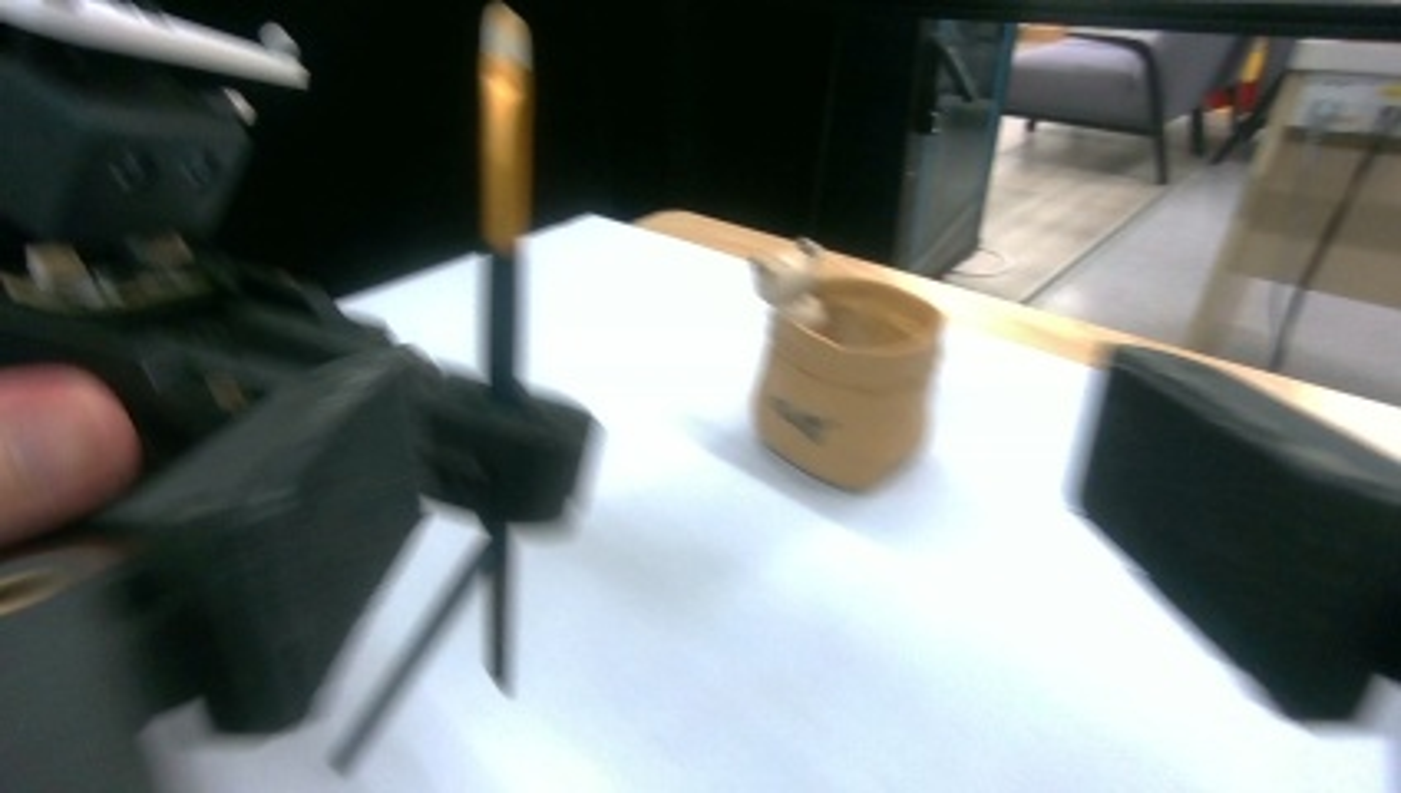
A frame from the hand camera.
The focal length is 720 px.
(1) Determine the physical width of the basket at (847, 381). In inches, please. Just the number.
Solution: 2.9
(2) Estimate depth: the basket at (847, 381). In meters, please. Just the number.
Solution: 0.302
